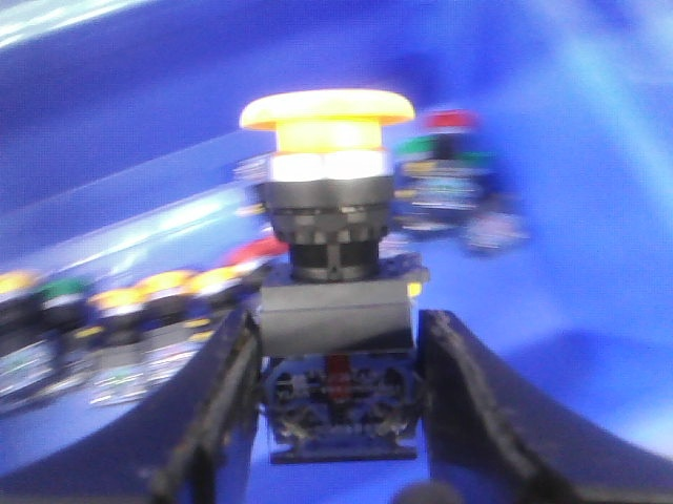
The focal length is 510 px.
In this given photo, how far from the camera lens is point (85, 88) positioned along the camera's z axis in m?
0.34

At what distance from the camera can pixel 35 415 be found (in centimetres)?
37.0

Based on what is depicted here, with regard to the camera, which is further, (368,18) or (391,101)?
(368,18)

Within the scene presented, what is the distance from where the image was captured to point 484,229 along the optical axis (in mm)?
380

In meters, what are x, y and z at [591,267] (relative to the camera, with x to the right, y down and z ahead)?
(0.155, 0.024, 0.317)

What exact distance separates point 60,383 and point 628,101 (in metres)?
0.38

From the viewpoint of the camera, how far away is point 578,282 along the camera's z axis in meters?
0.34

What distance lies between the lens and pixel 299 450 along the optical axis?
0.357ft

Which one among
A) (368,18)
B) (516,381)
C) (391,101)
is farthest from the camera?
(368,18)

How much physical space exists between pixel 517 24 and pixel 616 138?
92mm

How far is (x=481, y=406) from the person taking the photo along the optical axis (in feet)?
0.25

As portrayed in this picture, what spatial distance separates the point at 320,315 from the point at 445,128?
296 millimetres

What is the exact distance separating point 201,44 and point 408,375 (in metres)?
0.30

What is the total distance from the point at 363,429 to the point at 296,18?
0.31 meters

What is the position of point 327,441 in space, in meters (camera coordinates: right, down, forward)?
(-0.002, 0.044, 0.107)

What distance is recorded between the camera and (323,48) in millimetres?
393

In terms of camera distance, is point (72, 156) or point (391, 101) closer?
point (391, 101)

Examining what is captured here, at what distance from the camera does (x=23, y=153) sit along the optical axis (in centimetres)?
36.8

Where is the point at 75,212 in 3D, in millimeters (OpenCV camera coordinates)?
(-214, -13, 423)

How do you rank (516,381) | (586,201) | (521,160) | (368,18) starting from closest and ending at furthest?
1. (516,381)
2. (586,201)
3. (521,160)
4. (368,18)

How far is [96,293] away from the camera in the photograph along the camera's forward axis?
400 millimetres

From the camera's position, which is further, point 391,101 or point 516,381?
point 391,101

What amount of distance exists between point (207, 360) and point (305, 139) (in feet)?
0.15
